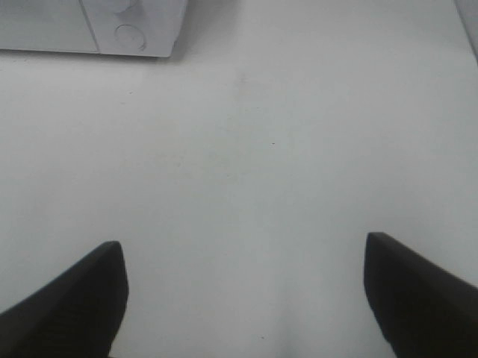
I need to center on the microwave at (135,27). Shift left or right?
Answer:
left
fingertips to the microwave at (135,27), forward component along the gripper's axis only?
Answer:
around 0.375 metres
